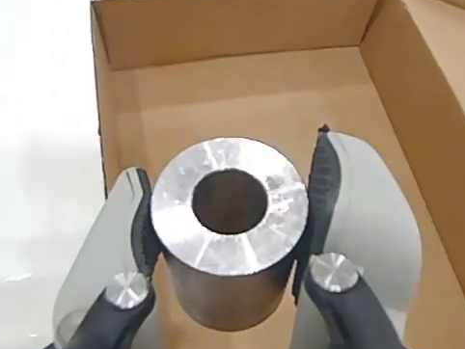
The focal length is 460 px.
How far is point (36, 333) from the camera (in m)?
0.256
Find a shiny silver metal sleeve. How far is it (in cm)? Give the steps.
Pixel: (234, 283)
Edge pixels: (165, 255), (307, 207)
Apparent size = sqrt((307 - 165)^2 + (255 - 207)^2) = 150 px
Physical size: about 3.4 cm
Depth = focal length * physical size / apparent size = 460 * 3.4 / 150 = 10.4 cm
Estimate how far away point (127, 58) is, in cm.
33.3
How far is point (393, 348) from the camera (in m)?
0.075
